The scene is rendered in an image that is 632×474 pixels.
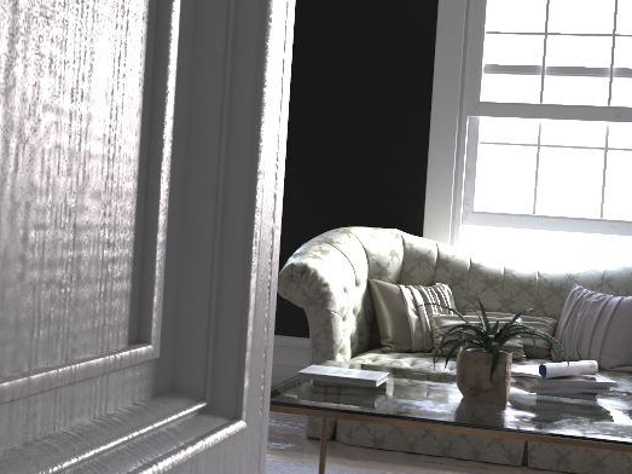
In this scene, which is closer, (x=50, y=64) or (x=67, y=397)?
(x=50, y=64)

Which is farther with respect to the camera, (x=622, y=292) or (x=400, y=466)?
(x=622, y=292)

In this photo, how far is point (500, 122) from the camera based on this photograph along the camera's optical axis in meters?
7.05

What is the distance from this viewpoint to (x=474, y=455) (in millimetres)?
5458

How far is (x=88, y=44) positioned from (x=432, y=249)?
591cm

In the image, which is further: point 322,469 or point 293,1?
point 322,469

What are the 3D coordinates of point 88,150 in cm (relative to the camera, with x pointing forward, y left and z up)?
(72, 15, 6)

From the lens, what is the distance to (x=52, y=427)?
69cm

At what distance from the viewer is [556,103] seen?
22.6ft

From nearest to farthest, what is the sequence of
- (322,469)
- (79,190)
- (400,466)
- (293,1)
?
(79,190) → (293,1) → (322,469) → (400,466)

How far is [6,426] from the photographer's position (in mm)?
641

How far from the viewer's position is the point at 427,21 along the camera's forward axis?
23.6ft

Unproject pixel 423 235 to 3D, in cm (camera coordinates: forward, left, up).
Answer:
(709, -71, 1)

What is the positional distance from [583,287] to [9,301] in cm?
595

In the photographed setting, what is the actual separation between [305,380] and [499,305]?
8.17ft

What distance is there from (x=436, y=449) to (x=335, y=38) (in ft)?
10.3

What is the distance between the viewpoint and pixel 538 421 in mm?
3609

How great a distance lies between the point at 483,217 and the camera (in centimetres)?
706

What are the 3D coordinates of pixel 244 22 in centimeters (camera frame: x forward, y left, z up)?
(90, 6, 18)

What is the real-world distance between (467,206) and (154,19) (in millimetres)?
6388

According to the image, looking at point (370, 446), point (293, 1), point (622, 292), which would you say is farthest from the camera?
point (622, 292)

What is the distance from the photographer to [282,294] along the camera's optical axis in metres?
5.77

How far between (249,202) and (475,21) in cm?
635
